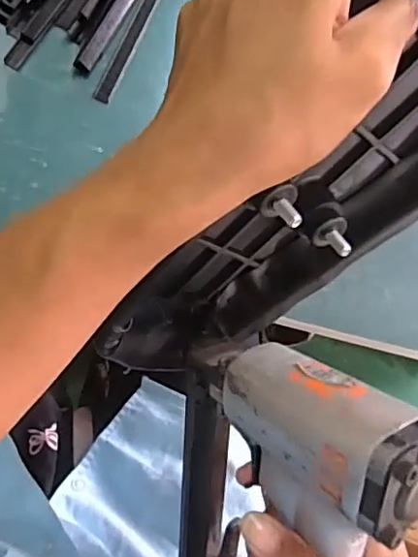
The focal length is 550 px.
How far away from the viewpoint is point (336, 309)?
364 millimetres

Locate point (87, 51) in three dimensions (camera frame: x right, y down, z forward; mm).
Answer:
(-80, -148, 348)

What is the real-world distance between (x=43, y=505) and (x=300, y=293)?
0.24m

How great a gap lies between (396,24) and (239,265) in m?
0.15

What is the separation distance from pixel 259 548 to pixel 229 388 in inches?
2.77

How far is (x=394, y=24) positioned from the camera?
0.18 meters

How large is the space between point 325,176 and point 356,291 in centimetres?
10.1

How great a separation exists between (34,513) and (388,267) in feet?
0.97

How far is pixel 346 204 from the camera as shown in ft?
1.02

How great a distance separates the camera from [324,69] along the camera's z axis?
0.569ft

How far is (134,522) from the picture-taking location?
1.514 feet

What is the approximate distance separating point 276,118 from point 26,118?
0.706 feet

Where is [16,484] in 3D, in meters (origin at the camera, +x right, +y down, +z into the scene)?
(-0.147, 0.155, 0.399)

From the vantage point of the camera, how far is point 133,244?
0.19m

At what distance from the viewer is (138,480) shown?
0.48 m

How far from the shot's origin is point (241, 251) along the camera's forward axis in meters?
0.31

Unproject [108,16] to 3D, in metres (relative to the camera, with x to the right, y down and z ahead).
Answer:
(-0.068, -0.173, 0.353)

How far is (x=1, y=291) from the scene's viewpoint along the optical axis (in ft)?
0.62
